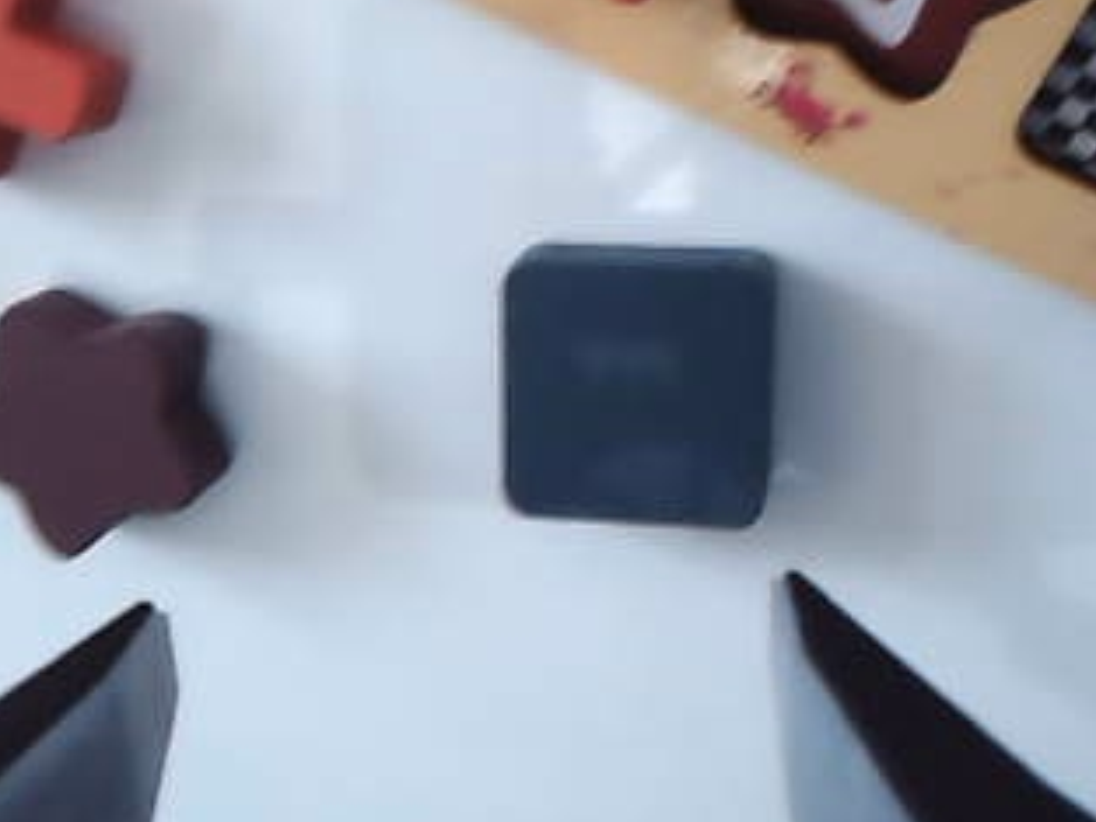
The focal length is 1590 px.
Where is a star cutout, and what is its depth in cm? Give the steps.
Location: (96, 424)
Endpoints: (2, 315), (194, 499)
Apparent span = √((194 - 2)² + (499 - 315)²) = 266 px
Real span ≈ 3.2 cm
Distance from the camera = focal length × real span / apparent span = 1590 × 3.2 / 266 = 19.1 cm
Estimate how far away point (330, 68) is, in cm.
19.0
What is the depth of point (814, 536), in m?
0.197
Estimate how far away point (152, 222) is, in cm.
20.0
